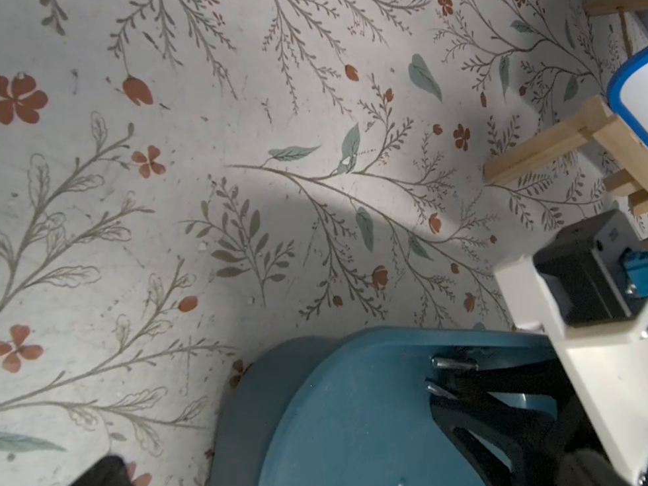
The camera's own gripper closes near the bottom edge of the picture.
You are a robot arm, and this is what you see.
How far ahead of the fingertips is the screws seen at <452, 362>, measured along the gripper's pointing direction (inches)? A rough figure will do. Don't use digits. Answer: five inches
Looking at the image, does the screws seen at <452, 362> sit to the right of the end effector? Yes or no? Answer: yes
